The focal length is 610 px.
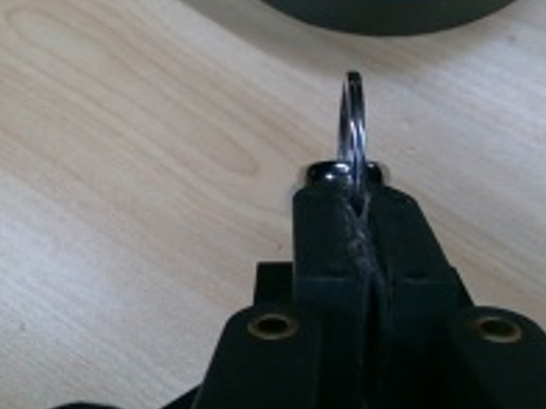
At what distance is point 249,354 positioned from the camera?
0.07 m

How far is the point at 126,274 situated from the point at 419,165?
10.0 cm

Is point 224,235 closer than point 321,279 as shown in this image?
No

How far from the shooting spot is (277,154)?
196 millimetres

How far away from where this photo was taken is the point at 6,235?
0.20 meters

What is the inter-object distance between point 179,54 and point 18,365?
0.376 feet

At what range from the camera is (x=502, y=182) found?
0.610 ft

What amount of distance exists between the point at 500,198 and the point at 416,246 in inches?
4.43

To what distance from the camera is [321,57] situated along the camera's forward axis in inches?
7.79

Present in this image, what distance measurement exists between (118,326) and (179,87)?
0.264 feet

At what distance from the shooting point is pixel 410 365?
0.08 meters

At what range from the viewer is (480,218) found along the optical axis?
0.608ft

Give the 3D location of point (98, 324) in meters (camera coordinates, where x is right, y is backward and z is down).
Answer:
(-0.055, -0.196, 0.038)

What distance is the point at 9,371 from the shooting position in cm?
19.8

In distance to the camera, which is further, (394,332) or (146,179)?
(146,179)

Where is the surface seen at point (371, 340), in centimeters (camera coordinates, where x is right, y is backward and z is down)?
(1.4, -8.3, 1.9)

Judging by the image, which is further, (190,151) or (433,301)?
(190,151)

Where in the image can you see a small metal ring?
(352,121)
